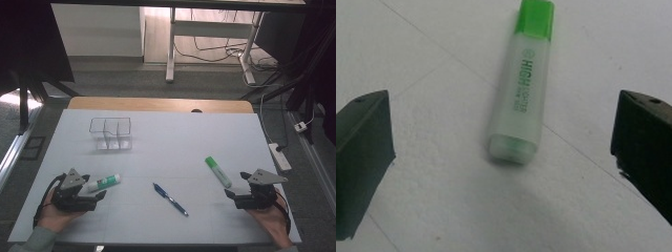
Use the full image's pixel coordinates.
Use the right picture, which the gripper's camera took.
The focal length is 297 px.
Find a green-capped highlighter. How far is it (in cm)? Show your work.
Position in the image: (524, 81)
Opposite edges: (499, 77), (545, 84)
Apparent size = √((545 - 499)² + (84 - 77)²) = 47 px
Physical size ≈ 2.6 cm
Distance from the camera = focal length · physical size / apparent size = 297 · 2.6 / 47 = 16.4 cm
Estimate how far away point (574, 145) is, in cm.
15.7
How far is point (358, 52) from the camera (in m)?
0.186
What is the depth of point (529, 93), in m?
0.157
